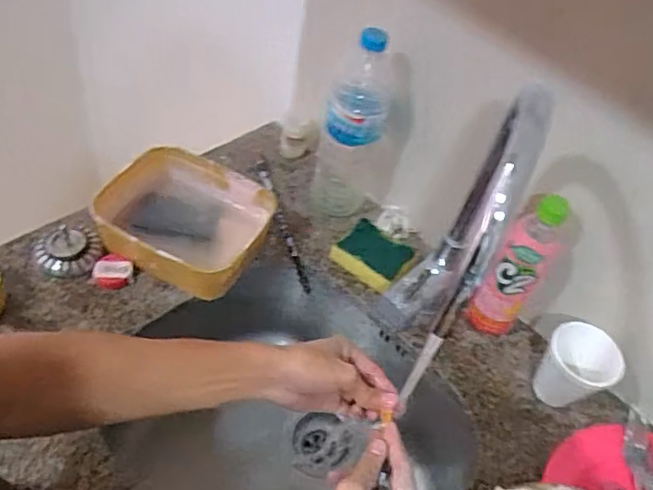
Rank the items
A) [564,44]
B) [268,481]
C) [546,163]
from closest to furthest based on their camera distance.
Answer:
[546,163], [268,481], [564,44]

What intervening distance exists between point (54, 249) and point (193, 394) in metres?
0.319

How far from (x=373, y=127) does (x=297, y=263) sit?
20.2cm

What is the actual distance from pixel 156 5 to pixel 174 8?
0.043 m

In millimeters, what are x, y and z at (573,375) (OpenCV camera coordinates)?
(264, 139, 627)

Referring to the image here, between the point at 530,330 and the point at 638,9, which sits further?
the point at 638,9

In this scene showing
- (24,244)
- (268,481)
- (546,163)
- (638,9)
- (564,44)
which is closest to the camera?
(546,163)

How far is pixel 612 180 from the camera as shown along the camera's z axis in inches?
23.83

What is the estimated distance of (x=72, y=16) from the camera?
116.6 centimetres

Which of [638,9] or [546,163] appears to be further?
[638,9]

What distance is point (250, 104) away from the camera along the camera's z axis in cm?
113.7

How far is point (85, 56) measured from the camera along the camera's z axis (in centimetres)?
120.9

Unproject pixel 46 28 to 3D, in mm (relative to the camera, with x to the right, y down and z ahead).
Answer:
(-574, -442, 1199)

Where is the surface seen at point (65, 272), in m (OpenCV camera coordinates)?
(-0.311, 0.032, 0.697)

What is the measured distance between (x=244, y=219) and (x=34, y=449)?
0.362m

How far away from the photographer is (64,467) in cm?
55.9

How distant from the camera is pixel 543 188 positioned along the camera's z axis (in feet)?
2.119

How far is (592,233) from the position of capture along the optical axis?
2.153 feet

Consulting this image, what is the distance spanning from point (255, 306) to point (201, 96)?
21.19 inches

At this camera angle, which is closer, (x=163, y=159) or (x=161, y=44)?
(x=163, y=159)

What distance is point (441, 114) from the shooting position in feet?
2.229

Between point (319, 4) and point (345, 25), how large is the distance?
0.049 metres

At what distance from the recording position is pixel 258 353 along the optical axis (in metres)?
0.515
